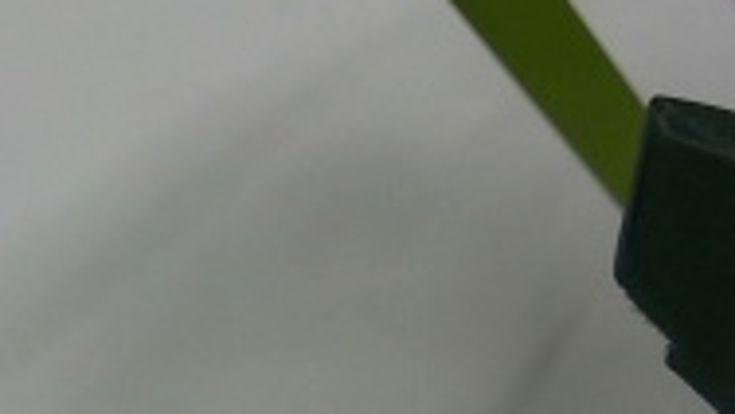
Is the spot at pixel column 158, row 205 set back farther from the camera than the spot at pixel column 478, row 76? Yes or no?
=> no
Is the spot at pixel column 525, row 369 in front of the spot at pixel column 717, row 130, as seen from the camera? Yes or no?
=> no
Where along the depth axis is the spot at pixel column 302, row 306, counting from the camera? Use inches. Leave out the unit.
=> 9.9
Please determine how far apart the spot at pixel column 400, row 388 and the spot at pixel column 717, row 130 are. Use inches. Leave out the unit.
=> 5.9
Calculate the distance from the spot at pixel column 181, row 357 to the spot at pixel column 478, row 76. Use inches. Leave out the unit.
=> 7.2
